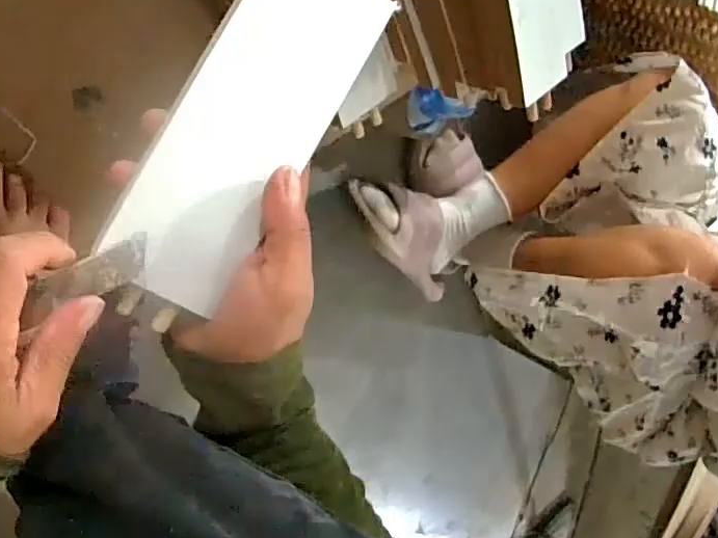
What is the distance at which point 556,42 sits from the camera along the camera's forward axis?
426mm

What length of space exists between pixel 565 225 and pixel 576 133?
0.455ft

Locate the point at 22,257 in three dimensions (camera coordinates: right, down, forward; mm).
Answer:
(-127, -4, 219)

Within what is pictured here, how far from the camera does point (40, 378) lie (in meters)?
0.237

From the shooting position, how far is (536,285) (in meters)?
0.767

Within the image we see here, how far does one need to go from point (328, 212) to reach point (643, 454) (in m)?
0.627

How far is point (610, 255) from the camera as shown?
733mm

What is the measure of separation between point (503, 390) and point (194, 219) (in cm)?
120.5

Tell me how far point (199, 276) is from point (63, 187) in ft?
0.684

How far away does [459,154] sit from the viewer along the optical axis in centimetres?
85.0

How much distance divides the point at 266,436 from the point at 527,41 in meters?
0.295

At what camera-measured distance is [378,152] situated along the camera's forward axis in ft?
2.606

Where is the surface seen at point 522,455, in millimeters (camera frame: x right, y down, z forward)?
(449, 475, 1591)

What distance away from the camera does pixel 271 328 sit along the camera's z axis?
0.913 ft

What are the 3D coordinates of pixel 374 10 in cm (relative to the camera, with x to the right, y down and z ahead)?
(1.3, -12.0, 28.6)

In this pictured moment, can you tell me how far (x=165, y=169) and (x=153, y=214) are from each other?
2.1 cm

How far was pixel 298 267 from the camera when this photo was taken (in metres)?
0.280

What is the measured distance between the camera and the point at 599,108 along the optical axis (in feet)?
2.436
